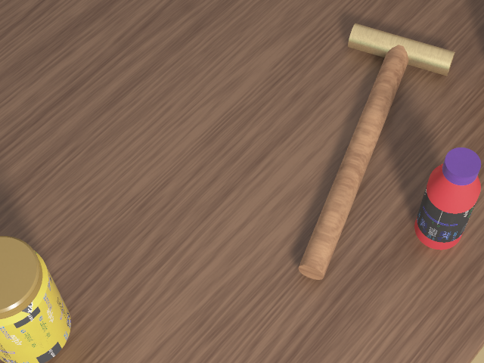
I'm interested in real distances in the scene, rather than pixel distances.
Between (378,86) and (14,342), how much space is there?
0.437 metres

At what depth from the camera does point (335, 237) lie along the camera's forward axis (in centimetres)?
79.3

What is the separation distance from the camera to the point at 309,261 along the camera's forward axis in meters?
0.776

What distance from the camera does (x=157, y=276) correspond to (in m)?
0.799

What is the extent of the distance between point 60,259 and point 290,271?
218 millimetres

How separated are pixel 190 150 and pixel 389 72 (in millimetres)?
220

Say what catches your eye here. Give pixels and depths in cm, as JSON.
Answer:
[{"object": "hammer", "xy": [367, 134], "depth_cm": 84.6}]

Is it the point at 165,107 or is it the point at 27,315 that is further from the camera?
the point at 165,107

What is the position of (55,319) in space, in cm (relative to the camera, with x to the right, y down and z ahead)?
(-15.7, 11.6, 71.9)

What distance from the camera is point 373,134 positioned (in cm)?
84.9

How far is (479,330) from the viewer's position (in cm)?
76.4

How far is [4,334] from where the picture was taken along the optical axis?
0.682 metres

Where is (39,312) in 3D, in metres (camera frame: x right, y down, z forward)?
(-0.162, 0.105, 0.684)

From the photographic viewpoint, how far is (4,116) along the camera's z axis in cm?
89.8

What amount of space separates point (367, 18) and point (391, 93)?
0.407 ft

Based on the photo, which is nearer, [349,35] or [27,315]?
[27,315]

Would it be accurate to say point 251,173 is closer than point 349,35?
Yes

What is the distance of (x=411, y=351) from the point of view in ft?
2.480
